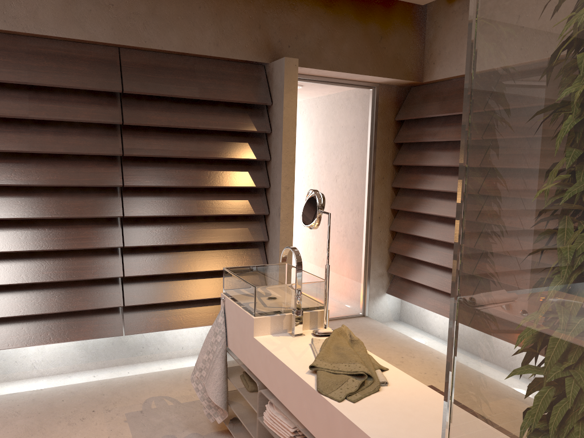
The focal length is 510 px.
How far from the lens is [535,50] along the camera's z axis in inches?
33.4

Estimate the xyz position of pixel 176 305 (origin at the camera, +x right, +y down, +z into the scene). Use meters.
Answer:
(-0.78, 0.58, 3.41)

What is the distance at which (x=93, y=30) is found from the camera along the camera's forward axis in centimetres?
301

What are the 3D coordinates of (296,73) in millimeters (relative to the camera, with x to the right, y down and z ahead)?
(28, -959, 3340)

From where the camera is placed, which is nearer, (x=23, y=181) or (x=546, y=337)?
(x=546, y=337)

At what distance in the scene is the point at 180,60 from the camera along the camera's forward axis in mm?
3305

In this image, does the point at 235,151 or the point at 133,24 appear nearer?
the point at 133,24

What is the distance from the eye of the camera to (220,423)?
2.54m

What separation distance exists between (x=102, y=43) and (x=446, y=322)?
3.21 metres

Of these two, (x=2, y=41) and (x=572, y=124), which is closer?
(x=572, y=124)

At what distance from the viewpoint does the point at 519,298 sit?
89 centimetres

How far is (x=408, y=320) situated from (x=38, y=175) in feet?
10.4

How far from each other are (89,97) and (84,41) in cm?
34

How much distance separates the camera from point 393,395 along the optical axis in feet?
5.11

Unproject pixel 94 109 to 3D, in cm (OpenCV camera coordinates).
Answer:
(-118, -66, 302)

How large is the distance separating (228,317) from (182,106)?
62.4 inches

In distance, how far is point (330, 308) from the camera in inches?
169

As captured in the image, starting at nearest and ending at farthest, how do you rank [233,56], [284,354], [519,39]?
[519,39], [284,354], [233,56]

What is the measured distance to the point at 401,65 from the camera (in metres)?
4.00

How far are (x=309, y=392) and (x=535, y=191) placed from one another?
1030 millimetres

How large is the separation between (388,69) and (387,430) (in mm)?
3166

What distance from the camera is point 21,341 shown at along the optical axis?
296cm

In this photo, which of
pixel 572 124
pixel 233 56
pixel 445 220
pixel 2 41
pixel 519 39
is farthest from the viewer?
pixel 445 220
